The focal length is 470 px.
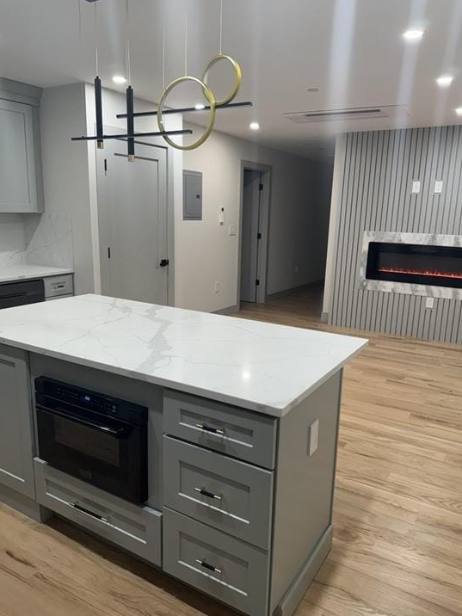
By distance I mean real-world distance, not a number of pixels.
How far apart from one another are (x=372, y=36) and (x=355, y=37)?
3.9 inches

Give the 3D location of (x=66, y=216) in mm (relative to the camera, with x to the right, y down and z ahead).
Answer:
(-1503, -839, 4294)

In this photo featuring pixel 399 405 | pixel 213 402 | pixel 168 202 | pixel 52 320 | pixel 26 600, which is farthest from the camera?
pixel 168 202

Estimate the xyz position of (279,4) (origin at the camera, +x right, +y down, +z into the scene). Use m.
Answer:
(0.25, -1.55, 2.39)

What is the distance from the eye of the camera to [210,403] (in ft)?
5.04

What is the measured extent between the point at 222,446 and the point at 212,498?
21 centimetres

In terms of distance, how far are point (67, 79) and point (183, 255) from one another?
221 cm

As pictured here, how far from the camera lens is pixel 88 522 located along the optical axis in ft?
6.63

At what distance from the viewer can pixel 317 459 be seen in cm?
182

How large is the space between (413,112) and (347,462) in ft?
11.3

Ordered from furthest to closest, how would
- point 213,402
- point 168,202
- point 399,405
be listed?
point 168,202, point 399,405, point 213,402

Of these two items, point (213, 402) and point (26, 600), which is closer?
point (213, 402)

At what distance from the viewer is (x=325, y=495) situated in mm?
2005

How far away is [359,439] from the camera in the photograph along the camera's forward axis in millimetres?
3174

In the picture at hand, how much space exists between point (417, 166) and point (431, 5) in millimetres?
3372

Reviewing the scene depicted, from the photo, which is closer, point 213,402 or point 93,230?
point 213,402

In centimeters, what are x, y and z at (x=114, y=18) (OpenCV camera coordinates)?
(-66, -165, 267)

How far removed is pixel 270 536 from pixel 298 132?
201 inches

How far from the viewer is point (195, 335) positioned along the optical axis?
2107 mm

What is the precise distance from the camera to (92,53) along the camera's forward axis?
3.23m

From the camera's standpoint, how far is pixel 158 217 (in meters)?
4.91

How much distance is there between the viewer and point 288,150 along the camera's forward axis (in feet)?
24.0
